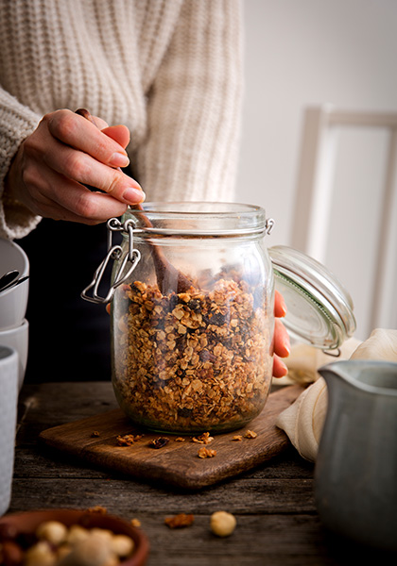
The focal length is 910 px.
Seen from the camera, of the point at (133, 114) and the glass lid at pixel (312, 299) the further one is the point at (133, 114).
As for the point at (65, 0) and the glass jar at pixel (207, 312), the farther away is the point at (65, 0).
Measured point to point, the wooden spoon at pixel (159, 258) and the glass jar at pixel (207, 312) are 5 cm apart.
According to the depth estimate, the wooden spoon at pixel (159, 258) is 60 cm from the camera.
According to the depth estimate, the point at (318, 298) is 64 cm from the camera.
